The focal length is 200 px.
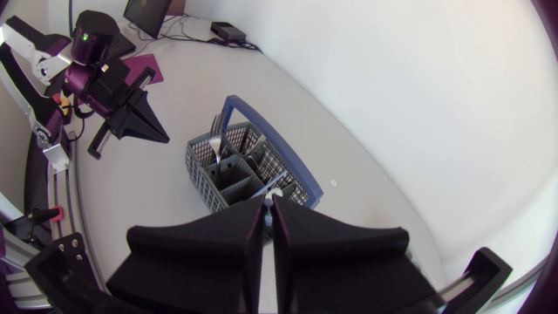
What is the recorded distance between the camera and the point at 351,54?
0.649 meters

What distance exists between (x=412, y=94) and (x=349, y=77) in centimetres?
25.8

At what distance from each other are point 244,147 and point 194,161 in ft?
0.448

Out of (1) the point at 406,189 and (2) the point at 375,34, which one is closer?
(2) the point at 375,34

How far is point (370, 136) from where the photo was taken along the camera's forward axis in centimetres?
69.7

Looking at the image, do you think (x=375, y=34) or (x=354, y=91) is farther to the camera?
(x=354, y=91)

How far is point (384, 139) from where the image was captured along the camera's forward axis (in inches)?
25.84

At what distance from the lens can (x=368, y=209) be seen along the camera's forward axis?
0.522 meters

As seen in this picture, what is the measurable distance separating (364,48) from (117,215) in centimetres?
87.7

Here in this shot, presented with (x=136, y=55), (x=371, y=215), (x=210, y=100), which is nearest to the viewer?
(x=371, y=215)

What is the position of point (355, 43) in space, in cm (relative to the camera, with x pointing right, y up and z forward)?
(31.4, 38.8, 61.9)

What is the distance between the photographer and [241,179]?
14.39 inches

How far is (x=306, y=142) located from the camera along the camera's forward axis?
2.042 feet

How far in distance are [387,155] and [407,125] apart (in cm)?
14.5

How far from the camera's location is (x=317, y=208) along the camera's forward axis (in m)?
0.473

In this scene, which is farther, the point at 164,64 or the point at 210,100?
the point at 164,64

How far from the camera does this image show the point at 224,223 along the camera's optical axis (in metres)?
0.057

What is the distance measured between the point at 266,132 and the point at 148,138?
0.561 ft

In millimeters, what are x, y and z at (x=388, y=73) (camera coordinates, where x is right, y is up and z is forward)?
(409, 256, 570)

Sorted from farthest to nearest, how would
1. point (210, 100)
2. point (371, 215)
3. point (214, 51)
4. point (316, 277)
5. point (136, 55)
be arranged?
point (214, 51) > point (136, 55) > point (210, 100) > point (371, 215) > point (316, 277)

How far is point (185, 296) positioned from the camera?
3.0cm

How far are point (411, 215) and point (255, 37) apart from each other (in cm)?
114.6

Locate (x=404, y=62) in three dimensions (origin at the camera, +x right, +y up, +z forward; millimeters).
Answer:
(446, 284, 511)
